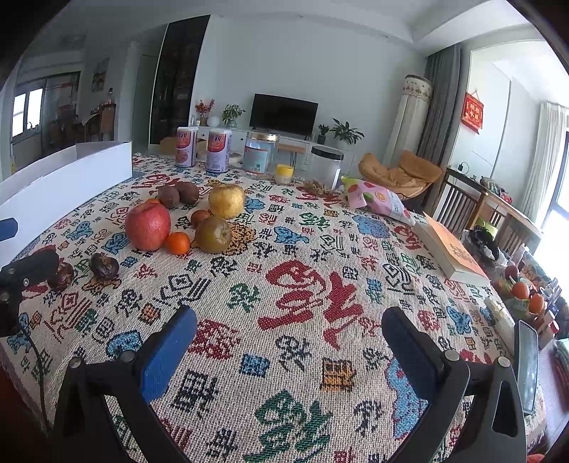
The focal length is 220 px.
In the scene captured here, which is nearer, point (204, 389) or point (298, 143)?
point (204, 389)

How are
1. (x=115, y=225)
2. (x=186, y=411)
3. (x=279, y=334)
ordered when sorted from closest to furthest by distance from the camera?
(x=186, y=411)
(x=279, y=334)
(x=115, y=225)

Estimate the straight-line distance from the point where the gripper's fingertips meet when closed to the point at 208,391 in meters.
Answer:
0.100

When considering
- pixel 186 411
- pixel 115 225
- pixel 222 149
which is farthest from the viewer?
pixel 222 149

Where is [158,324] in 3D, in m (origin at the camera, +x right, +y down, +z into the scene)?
(-0.123, 0.075, 0.172)

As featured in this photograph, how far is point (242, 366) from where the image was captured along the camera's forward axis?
6.37 inches

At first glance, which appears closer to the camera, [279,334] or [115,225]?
[279,334]

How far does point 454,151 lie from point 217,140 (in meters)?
2.413

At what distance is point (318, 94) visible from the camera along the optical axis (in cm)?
236.7

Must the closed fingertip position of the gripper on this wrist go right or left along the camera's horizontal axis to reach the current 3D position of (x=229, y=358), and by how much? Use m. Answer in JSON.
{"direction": "left", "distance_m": 0.051}

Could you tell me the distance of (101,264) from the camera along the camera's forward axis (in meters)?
0.178

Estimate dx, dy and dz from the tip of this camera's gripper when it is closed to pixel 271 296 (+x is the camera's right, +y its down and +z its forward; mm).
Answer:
(-19, 20, 107)

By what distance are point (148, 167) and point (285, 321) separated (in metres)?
0.607

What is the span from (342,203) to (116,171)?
569mm

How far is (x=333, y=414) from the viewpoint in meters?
0.135

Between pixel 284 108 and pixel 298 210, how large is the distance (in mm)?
2693

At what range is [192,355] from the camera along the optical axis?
0.158 m

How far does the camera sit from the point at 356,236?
391mm

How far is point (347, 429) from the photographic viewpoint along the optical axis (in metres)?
0.123

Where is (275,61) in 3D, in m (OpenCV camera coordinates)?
(-0.164, -2.483, 2.186)

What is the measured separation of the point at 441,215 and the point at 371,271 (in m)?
2.178

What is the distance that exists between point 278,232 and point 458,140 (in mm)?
2497

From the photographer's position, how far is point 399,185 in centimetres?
164.3

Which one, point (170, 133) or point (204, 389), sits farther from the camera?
point (170, 133)

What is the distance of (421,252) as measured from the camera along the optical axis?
399 millimetres

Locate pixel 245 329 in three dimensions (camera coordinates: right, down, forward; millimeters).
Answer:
(-40, 80, 194)

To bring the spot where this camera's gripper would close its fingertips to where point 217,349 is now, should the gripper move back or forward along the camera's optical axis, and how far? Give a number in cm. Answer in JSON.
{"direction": "forward", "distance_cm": 4.0}
